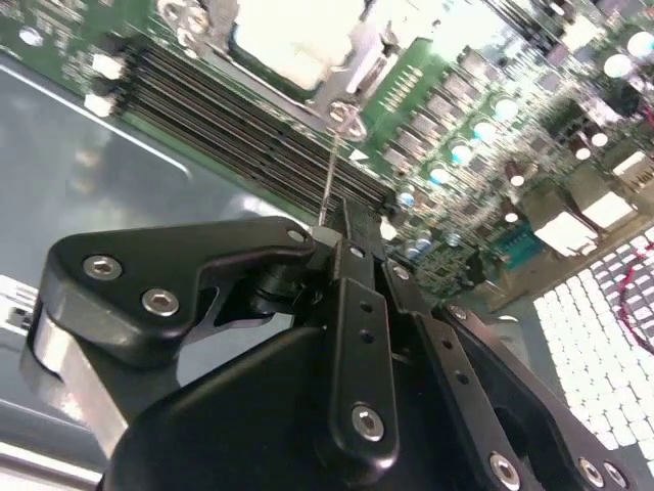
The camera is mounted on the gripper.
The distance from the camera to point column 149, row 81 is 18.8 centimeters.
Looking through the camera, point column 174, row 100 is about 19.3 centimeters away.
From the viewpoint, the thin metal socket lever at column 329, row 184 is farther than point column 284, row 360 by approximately 13.3 centimeters.
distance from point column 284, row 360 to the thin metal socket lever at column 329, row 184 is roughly 14.3 centimeters
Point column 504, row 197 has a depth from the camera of 21.0 centimeters.
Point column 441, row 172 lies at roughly 19.5 centimeters from the camera.
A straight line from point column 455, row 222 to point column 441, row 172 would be 4.0 centimeters long.
